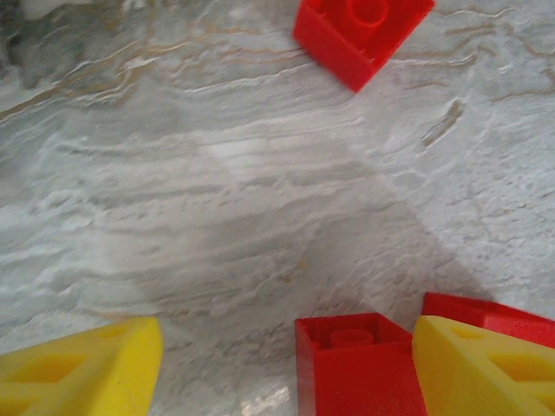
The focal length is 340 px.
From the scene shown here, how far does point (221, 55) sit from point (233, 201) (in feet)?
0.17

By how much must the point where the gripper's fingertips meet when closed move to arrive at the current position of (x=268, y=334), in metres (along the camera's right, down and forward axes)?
(-0.006, 0.010, 0.027)

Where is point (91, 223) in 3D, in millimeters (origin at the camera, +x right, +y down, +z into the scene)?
(-64, 5, 114)

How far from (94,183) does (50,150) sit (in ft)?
0.06

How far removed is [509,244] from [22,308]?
17.7 centimetres

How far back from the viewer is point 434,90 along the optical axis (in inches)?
5.16

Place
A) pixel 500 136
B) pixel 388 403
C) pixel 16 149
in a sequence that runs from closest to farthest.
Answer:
pixel 388 403
pixel 16 149
pixel 500 136

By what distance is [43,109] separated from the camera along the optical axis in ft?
0.37

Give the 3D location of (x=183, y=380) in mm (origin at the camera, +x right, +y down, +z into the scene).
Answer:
(-34, 59, 116)

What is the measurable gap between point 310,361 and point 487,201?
0.09m

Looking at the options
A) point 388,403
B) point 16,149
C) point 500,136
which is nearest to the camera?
point 388,403

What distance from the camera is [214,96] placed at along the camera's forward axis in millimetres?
120

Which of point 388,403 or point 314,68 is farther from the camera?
point 314,68

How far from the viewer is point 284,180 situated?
122mm

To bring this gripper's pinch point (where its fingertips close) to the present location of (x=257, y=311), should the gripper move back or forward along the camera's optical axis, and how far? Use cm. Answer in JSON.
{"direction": "forward", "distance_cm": 2.7}

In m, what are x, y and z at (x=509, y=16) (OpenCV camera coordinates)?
(0.092, -0.078, 0.137)

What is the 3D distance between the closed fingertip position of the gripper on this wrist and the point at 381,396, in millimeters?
30

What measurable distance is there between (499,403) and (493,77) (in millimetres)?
125

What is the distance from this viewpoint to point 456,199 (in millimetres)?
131

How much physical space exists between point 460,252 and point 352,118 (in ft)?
0.22

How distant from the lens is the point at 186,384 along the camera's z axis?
116mm

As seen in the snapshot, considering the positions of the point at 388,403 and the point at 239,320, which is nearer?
the point at 388,403

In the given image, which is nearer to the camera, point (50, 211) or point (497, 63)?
point (50, 211)

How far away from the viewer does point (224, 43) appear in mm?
122

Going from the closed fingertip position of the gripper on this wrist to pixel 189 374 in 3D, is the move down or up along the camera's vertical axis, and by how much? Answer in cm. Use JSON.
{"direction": "down", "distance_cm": 2.2}

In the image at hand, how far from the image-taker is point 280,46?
124 mm

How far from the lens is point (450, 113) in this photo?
0.13 meters
